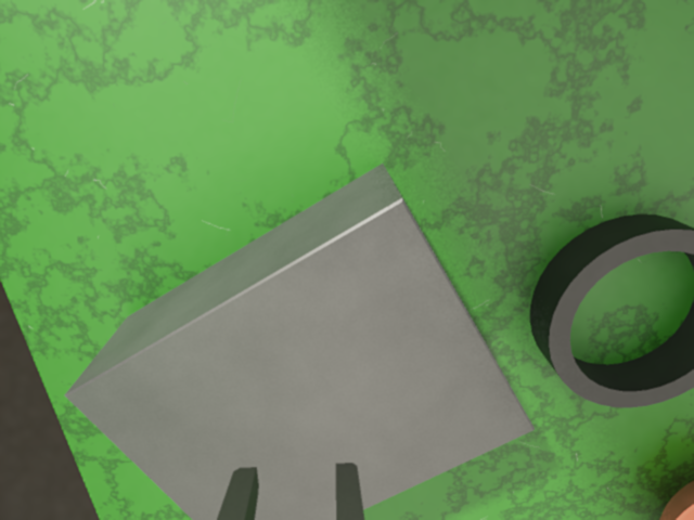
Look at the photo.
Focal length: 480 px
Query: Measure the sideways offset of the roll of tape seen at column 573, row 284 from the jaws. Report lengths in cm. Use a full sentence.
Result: Taken left-right from the claw, the roll of tape seen at column 573, row 284 is located 11.8 centimetres right.
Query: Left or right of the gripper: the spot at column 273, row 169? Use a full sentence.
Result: For alignment with the spot at column 273, row 169, the direction of travel is left.
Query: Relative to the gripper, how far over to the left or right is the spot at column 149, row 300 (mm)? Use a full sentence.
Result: Measured left/right from the fingertips, the spot at column 149, row 300 sits 83 millimetres left.
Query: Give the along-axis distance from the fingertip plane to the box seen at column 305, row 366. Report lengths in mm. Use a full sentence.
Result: In the pointing direction, the distance still to close between the jaws and the box seen at column 305, row 366 is 76 millimetres.
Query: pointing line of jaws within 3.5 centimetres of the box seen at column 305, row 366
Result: yes
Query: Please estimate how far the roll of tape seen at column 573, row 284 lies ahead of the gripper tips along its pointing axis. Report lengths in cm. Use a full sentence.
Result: Measured along the approach axis, the fingertips are short of the roll of tape seen at column 573, row 284 by 11.6 centimetres.
